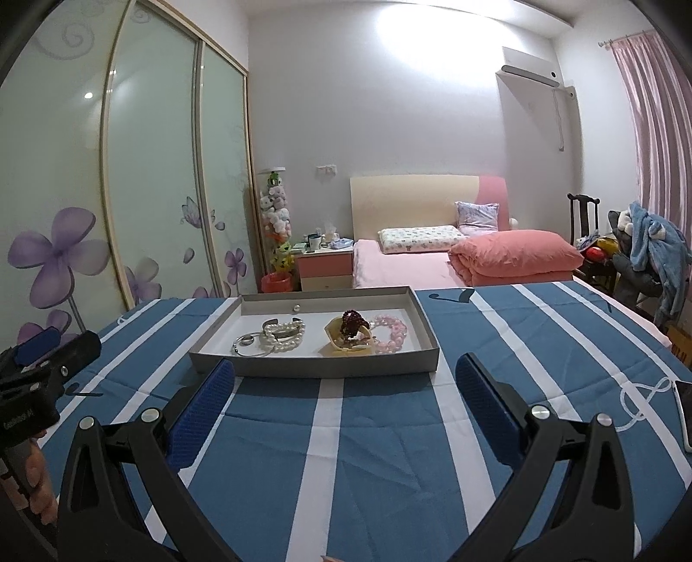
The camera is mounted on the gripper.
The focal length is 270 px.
The z-distance from the camera to the bed near x=407, y=264 is 65 inches.
The range offset of pixel x=348, y=128 beyond the folded coral quilt near x=515, y=257 is 38 inches.
Between the shallow grey tray near x=316, y=368 and pixel x=407, y=278, the greater distance from the camera belongs to pixel x=407, y=278.
